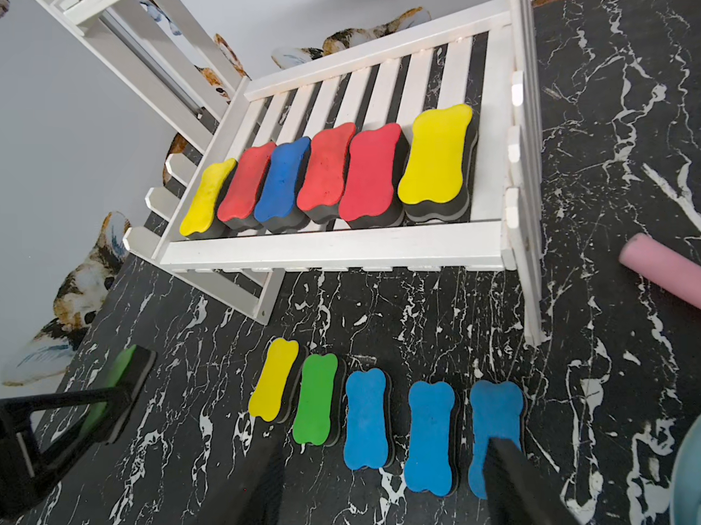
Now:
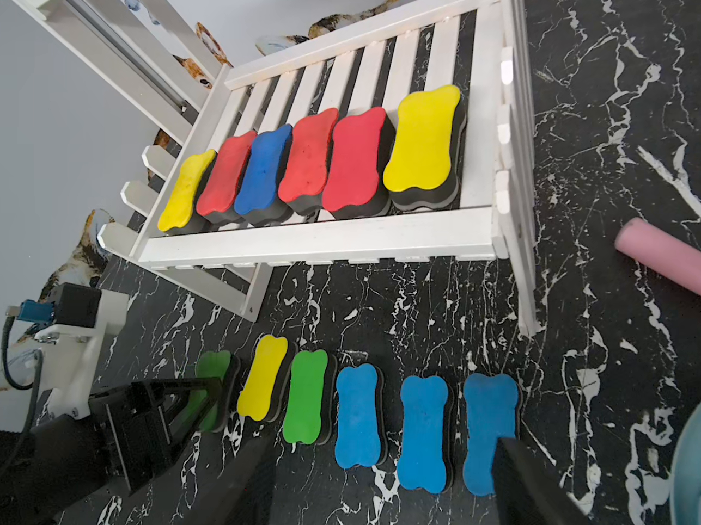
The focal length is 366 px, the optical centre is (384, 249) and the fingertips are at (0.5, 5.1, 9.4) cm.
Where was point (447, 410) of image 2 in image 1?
[454, 415]
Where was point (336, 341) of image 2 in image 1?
[345, 346]
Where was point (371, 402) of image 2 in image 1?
[380, 406]
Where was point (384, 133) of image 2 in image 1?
[399, 147]
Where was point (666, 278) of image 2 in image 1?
[669, 292]
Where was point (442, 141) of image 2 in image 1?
[454, 157]
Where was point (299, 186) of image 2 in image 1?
[317, 196]
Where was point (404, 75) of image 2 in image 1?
[418, 92]
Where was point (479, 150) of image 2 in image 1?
[489, 166]
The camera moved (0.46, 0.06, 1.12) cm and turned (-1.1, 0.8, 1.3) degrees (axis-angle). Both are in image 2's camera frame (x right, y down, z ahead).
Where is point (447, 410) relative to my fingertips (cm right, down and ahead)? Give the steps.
Match in image 1: (454, 415)
Lens distortion: small
Corrected for the turn = (454, 415) rotated by (1.1, -0.8, -1.3) degrees = (452, 405)
Disparity in x = 452 - 447 = 5 px, too small to triangulate
Depth by eye ≈ 27.2 cm
Right of the camera ≈ 4.7 cm
Down from the camera ≈ 11.2 cm
Offset = (right, down, depth) - fingertips = (4.7, 11.2, 27.2) - (0.5, 5.1, 9.4) = (4.2, 6.1, 17.8) cm
Would closing now pinch that exact spot? no
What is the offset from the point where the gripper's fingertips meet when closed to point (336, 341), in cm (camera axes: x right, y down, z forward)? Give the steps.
Match in image 1: (345, 346)
Lens distortion: small
Corrected for the turn = (345, 346) rotated by (1.1, -0.8, -1.3) degrees = (342, 340)
Disparity in x = 342 - 336 = 6 px, too small to triangulate
Depth by eye ≈ 35.4 cm
Right of the camera ≈ -4.7 cm
Down from the camera ≈ 8.3 cm
Offset = (right, down, depth) - fingertips = (-4.7, 8.3, 35.4) - (0.5, 5.1, 9.4) = (-5.2, 3.2, 26.0) cm
Would closing now pinch that exact spot? no
